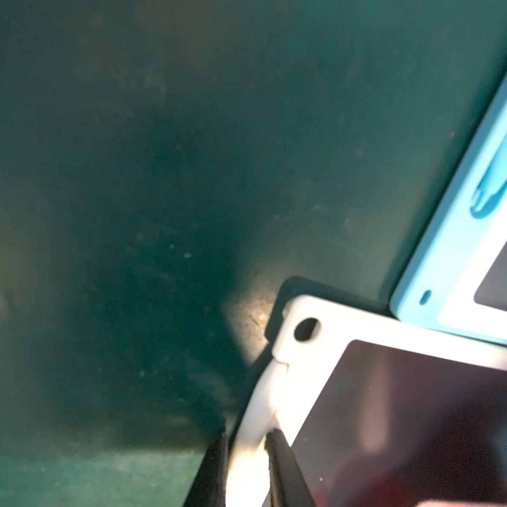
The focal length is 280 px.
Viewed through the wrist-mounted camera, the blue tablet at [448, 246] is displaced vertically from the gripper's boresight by 6cm up.
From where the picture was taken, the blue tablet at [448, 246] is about 8cm away.
